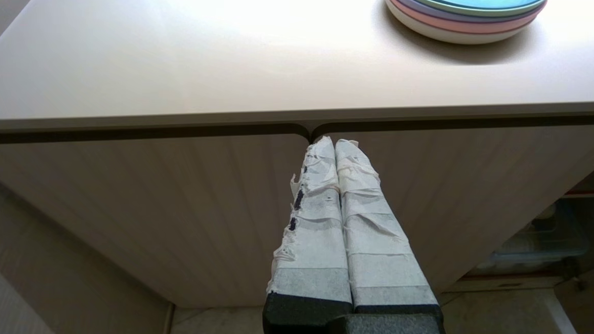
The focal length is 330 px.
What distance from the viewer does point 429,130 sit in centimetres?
39.0

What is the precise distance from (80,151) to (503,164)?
55.1 centimetres

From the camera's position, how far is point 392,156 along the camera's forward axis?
0.432 m

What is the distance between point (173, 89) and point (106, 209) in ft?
0.883

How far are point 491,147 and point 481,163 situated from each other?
0.120 feet

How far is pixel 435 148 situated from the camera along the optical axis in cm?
42.0

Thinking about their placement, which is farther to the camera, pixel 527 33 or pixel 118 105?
pixel 527 33

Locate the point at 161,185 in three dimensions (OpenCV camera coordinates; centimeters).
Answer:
(-19.0, 2.7, 47.3)

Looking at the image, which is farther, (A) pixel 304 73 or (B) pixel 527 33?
(B) pixel 527 33

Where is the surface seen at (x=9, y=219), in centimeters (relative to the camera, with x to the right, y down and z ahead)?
(-46.1, 8.4, 54.3)

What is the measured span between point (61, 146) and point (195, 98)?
0.176 metres

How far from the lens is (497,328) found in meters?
1.056

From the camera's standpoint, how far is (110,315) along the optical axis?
784mm

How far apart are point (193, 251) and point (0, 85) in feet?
1.356

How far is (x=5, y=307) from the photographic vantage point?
0.543 meters

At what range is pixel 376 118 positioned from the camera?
1.252 feet

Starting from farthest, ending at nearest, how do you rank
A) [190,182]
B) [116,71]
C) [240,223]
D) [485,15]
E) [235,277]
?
[235,277], [240,223], [190,182], [116,71], [485,15]

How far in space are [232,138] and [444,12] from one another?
0.922ft

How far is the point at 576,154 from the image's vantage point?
17.08 inches

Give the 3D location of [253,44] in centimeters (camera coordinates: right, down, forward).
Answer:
(-5.5, -15.5, 42.7)

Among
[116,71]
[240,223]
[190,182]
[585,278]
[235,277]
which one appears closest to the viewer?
[116,71]

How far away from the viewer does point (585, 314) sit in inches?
37.93

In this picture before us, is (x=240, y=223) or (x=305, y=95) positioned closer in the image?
(x=305, y=95)
